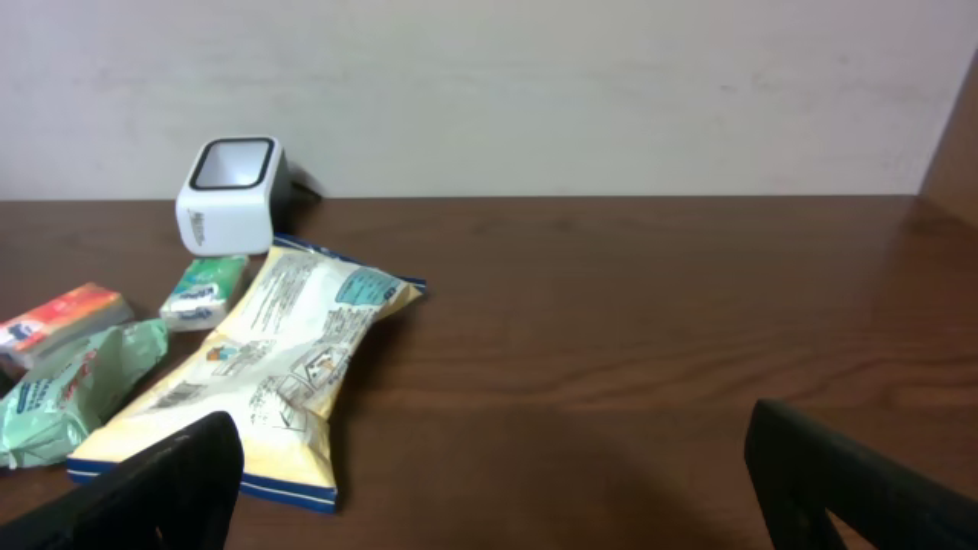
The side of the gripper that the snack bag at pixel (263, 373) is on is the left.
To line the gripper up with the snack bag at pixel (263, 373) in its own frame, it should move 5.1 inches left and 4.0 inches down.
